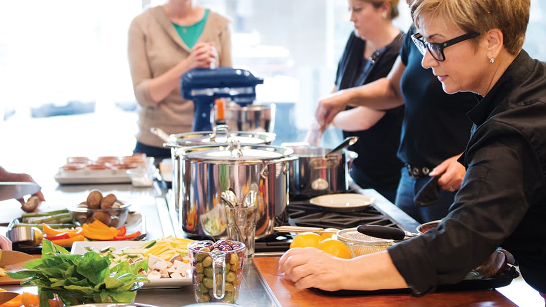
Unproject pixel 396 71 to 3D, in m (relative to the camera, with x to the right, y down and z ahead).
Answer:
(0.53, -0.36, 3.51)

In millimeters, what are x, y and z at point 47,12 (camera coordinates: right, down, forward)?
(-1774, -1111, 6192)

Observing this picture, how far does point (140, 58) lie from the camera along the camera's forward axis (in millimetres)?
4229

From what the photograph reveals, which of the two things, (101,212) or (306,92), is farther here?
(306,92)

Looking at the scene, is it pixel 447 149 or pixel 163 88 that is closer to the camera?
pixel 447 149

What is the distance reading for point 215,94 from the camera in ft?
12.5

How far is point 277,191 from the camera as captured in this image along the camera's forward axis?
2228 millimetres

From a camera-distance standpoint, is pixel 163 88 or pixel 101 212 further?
pixel 163 88

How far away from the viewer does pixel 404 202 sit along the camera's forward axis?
130 inches

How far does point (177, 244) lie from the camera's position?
206 cm

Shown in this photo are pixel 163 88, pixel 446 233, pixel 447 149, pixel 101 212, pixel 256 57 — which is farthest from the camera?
pixel 256 57

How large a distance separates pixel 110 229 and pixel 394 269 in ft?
3.00

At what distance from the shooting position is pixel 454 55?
186 centimetres

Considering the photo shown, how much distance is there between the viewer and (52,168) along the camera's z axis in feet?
21.6

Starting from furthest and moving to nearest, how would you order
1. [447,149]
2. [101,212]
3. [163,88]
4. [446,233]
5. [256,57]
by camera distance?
[256,57], [163,88], [447,149], [101,212], [446,233]

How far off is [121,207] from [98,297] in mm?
886

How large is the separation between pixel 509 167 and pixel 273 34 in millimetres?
4578

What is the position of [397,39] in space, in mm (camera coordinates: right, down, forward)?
(593, -545, 3872)

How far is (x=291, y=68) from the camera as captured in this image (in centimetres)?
621

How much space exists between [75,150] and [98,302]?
537 cm

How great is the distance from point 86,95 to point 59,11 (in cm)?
73

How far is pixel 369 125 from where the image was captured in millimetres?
3835

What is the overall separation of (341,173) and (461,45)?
1.18m
